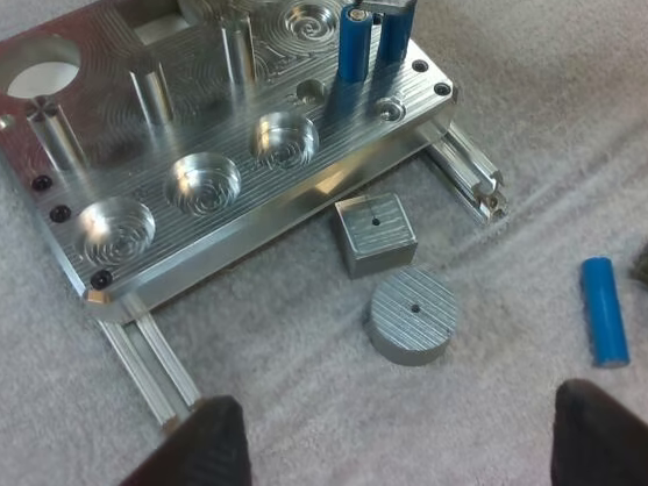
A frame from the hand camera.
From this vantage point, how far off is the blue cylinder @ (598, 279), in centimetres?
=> Depth: 42.6 centimetres.
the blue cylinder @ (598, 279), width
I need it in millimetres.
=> About 18 millimetres across.
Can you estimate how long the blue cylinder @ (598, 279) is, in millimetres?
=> About 65 millimetres, I think.
